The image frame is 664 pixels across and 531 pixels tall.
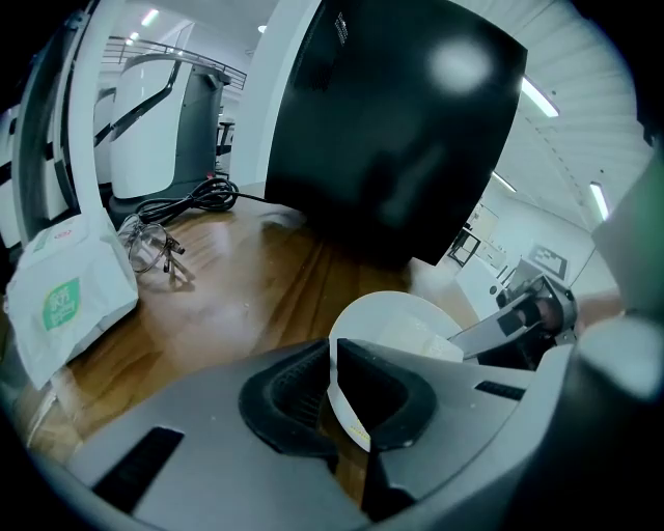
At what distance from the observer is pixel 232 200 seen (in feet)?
0.872

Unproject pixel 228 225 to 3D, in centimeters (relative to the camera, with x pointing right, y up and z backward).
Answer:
(-17.5, 6.5, -22.9)

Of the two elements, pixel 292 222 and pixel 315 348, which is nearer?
pixel 315 348

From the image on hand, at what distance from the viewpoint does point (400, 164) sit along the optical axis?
0.209 m

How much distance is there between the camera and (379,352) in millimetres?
83

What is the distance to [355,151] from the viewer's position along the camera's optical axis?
0.216 m

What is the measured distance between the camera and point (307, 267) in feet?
0.698

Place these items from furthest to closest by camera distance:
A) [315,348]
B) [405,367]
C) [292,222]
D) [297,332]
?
[292,222] > [297,332] > [315,348] > [405,367]

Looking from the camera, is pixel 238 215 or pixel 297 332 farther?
pixel 238 215

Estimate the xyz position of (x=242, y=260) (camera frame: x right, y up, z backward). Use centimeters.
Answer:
(-11.5, 0.4, -18.1)

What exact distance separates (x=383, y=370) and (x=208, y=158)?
170.7 cm

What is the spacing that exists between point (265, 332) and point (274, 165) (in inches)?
11.29

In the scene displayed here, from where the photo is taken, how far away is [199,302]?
0.396 ft

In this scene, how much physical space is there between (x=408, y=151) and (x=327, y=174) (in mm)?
137

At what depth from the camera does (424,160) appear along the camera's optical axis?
195 millimetres

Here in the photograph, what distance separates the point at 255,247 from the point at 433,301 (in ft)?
0.961

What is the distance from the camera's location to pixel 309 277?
19.8cm
